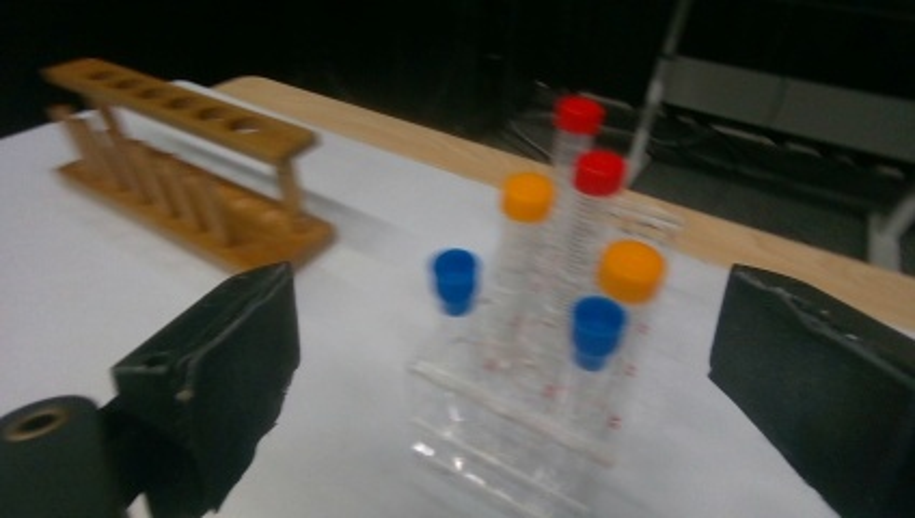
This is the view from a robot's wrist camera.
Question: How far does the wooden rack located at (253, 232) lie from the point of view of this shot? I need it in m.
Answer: 0.323

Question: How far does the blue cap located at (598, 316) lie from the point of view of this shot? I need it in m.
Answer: 0.141

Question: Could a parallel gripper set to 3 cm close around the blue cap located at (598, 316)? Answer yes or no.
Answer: Yes.

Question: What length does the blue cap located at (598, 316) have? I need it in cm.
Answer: 2.3

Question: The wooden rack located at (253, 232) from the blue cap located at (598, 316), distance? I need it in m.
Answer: 0.261

